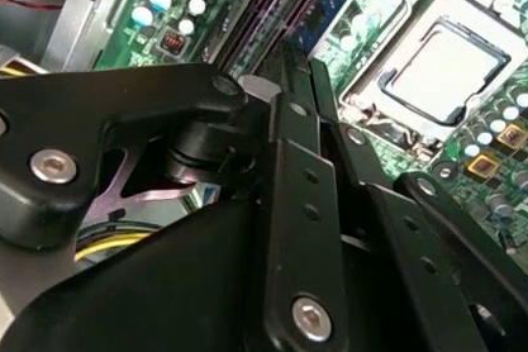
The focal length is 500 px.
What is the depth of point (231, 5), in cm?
17.7
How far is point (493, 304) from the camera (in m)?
0.100
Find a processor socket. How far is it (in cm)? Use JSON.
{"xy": [448, 55], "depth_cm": 19.0}
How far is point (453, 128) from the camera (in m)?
0.207
